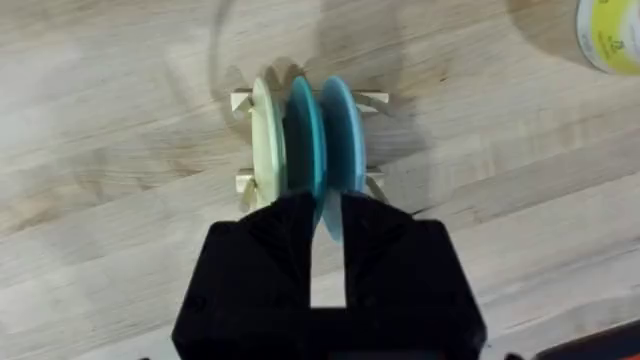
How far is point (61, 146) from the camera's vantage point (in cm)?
29.8

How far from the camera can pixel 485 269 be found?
378mm

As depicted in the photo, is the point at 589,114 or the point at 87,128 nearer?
the point at 87,128

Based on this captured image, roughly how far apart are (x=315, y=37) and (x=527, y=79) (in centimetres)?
18.9

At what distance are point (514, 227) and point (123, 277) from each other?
0.380m

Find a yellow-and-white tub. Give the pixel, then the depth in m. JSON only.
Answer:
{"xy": [610, 36], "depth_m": 0.279}

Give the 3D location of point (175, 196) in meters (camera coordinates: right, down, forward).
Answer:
(-0.130, 0.019, 0.320)

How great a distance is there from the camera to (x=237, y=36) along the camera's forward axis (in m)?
0.286

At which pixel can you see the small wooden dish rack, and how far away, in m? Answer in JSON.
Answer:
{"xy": [375, 100], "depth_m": 0.300}

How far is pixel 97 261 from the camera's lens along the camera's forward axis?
1.088 ft

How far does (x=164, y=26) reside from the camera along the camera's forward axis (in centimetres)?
27.9

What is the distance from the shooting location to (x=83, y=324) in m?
0.350

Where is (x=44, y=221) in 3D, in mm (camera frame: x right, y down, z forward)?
(-242, 40, 315)

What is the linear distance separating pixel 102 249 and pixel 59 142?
0.100m

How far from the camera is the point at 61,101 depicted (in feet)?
0.943

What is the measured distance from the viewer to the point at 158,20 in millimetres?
277

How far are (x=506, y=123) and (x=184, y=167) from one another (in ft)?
0.945

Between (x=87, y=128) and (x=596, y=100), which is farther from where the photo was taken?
(x=596, y=100)
